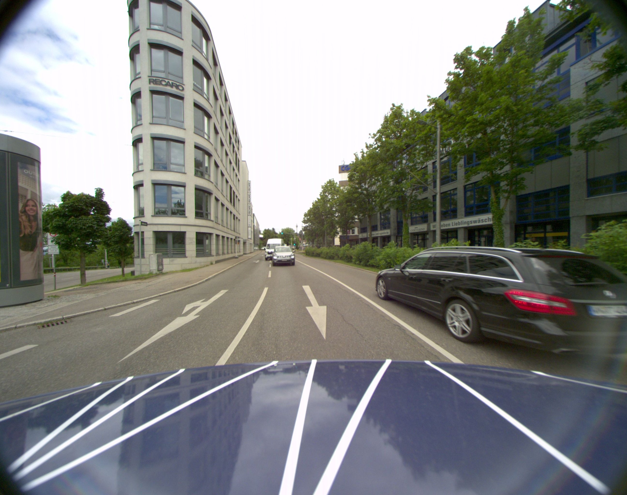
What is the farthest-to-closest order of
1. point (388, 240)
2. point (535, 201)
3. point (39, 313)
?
point (388, 240), point (535, 201), point (39, 313)

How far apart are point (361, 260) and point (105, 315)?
14.2 m

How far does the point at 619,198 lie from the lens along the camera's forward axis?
10.6 meters

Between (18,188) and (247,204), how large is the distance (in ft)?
148

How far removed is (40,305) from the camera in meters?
6.88

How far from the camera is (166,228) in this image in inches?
644

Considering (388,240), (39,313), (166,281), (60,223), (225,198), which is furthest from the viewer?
(388,240)

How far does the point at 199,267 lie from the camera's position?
57.6ft

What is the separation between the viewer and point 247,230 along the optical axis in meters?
48.8

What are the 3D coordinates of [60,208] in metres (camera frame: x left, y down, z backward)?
(16.11, -2.64, -13.95)

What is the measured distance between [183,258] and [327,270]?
11.2 metres

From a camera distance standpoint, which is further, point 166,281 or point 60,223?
point 60,223

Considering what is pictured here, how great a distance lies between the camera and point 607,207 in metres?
11.0

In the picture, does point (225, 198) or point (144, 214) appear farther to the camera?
point (225, 198)

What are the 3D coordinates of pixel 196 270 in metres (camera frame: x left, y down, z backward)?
(8.13, 1.44, -15.18)

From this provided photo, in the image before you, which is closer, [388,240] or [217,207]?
[217,207]

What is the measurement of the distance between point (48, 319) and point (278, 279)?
24.6ft

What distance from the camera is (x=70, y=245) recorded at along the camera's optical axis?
552 inches

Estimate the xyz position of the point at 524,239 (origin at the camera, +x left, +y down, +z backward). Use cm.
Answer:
(-1618, -78, -1699)

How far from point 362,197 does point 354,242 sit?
91.4ft

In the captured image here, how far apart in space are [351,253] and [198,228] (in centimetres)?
1270

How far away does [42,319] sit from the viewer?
5762 millimetres

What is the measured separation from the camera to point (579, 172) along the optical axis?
473 inches
